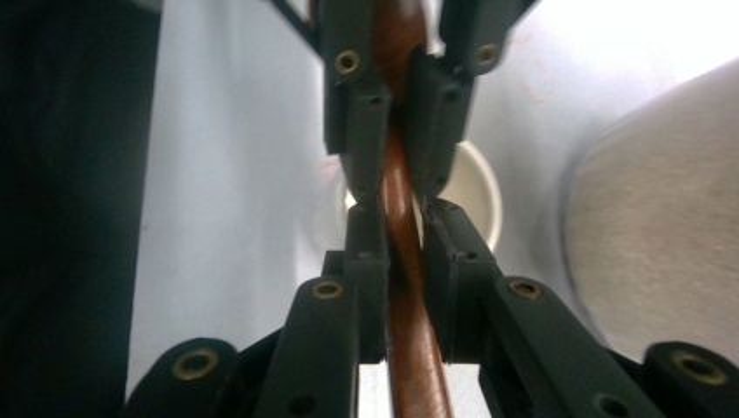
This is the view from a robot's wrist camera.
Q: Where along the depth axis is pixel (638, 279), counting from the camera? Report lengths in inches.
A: Looks like 6.5in.
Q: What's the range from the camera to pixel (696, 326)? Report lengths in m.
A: 0.149m or so.
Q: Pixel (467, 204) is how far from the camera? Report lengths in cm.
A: The camera is 15.2cm from pixel (467, 204).
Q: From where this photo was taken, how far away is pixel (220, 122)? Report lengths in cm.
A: The camera is 19.1cm from pixel (220, 122).
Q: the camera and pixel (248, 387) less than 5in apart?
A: yes
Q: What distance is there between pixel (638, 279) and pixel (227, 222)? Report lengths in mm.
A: Approximately 190mm.
